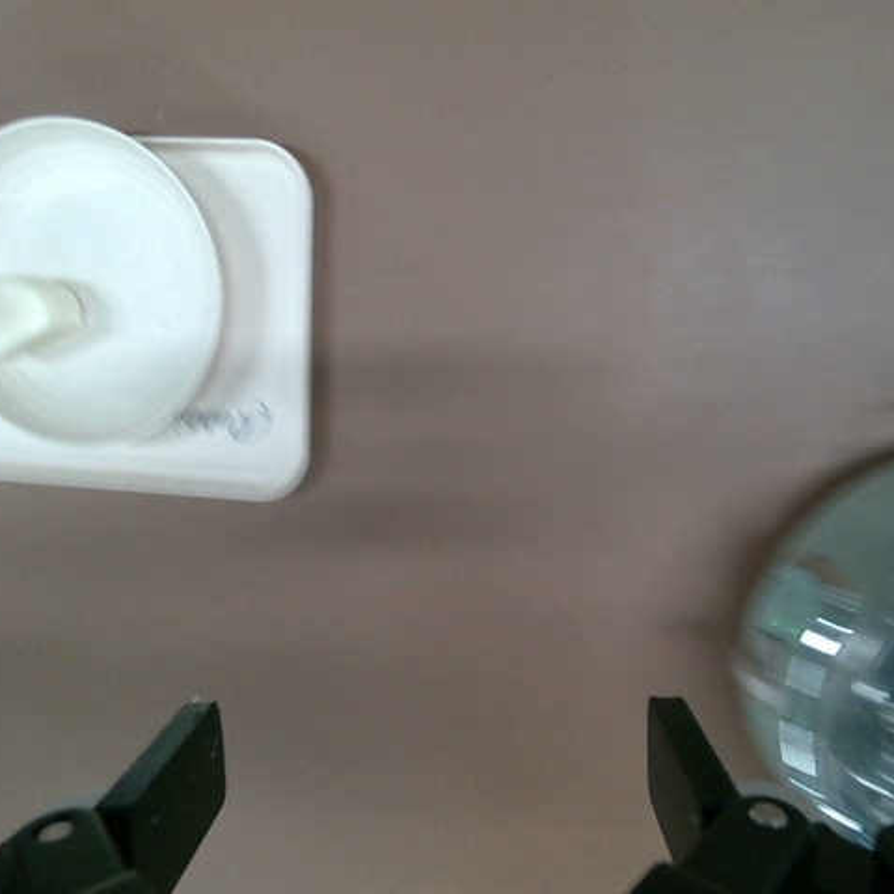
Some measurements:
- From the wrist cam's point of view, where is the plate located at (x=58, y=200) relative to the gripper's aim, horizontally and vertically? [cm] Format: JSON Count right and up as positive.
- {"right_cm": -25.7, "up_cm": 18.4}
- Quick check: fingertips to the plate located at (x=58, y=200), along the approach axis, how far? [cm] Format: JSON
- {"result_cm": 31.7}
